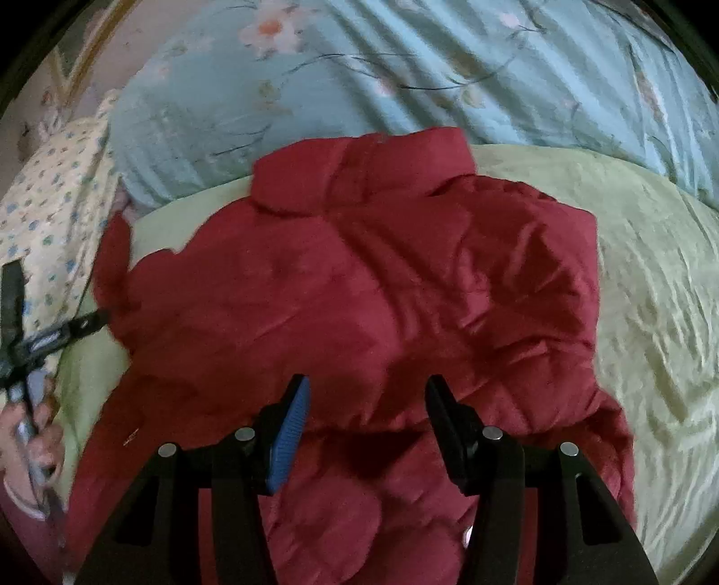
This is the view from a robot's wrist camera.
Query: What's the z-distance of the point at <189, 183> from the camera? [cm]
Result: 47.5 centimeters
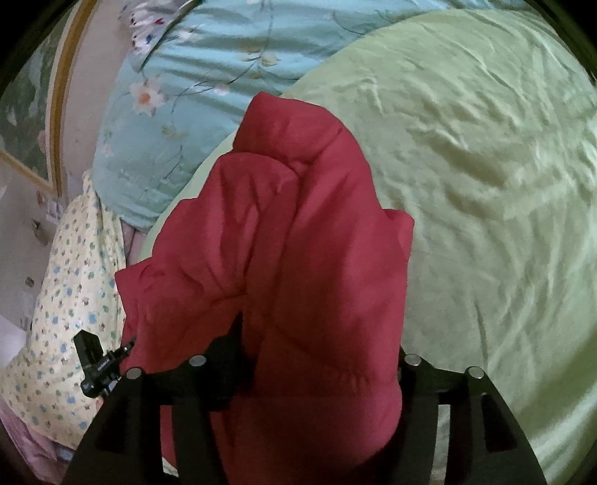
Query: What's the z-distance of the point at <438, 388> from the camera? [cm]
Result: 6.2 centimeters
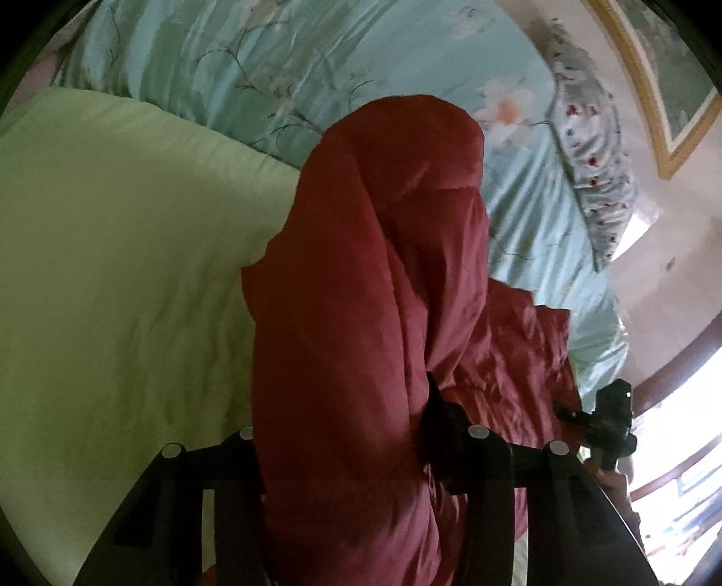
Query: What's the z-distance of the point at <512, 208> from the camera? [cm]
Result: 37.5 centimeters
